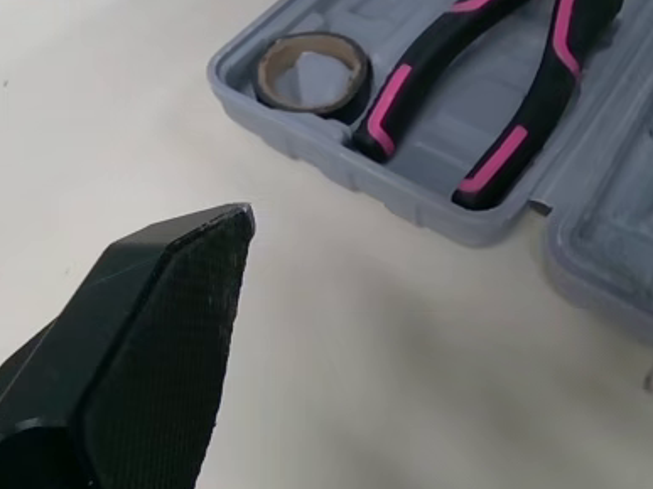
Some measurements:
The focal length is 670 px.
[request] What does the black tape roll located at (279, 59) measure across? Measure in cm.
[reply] 4.1 cm.
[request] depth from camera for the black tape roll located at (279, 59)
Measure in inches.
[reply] 9.5 in.
